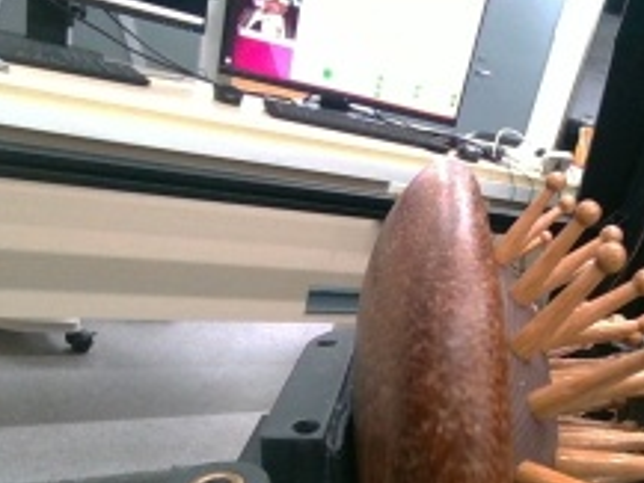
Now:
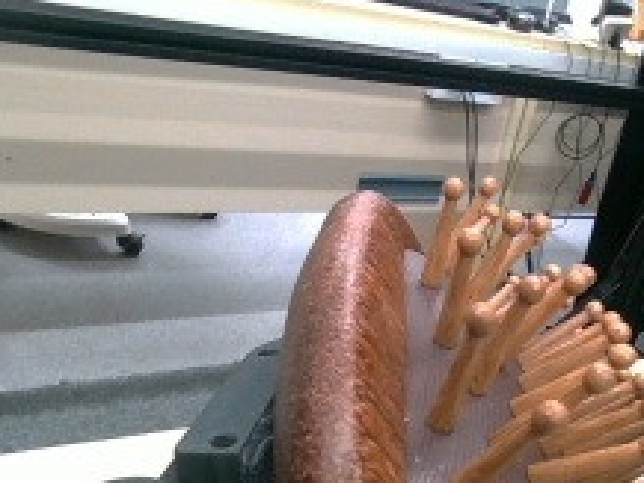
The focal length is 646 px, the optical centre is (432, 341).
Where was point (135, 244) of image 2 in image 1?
[84, 341]
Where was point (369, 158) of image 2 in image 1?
[319, 272]
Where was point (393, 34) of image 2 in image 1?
[345, 162]
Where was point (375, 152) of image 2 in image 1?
[325, 267]
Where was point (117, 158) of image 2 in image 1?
[67, 266]
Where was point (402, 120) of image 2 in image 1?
[353, 237]
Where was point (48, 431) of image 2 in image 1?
out of view
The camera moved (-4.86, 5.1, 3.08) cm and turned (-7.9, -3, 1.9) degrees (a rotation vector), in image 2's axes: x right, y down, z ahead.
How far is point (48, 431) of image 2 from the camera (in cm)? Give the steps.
Match in image 1: out of view, so can't triangulate
Depth by eye ≈ 113.5 cm
